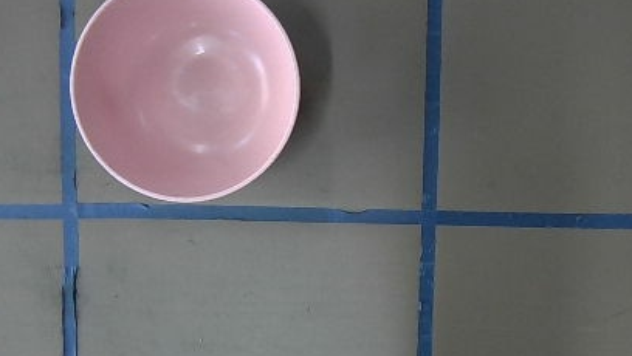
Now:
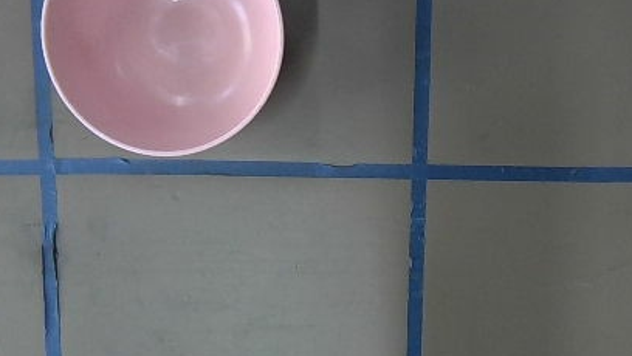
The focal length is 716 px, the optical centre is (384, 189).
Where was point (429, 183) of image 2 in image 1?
[439, 228]
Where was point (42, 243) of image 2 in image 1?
[63, 285]
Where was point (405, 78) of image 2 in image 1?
[415, 127]
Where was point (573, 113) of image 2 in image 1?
[578, 162]
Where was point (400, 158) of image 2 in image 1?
[410, 204]
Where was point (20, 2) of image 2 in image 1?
[50, 54]
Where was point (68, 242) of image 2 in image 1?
[88, 284]
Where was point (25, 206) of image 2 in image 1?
[48, 249]
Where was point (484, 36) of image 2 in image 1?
[491, 87]
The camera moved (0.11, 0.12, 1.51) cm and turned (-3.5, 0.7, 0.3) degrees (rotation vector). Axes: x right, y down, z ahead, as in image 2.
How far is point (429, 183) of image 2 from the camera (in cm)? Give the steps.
Same point in image 1: (439, 228)
Lens distortion: small
With the camera's turn undone = (439, 228) rotated by (3.5, -0.7, -0.3) degrees = (430, 184)
Disparity in x = 430 - 429 = 1 px, too small to triangulate
Estimated depth ≈ 46.3 cm
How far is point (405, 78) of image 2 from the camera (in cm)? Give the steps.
Same point in image 1: (415, 127)
Lens distortion: small
With the camera's turn undone = (415, 127) rotated by (3.5, -0.7, -0.3) degrees = (406, 83)
Disparity in y = 83 - 78 = 5 px, too small to triangulate
Estimated depth ≈ 45.4 cm
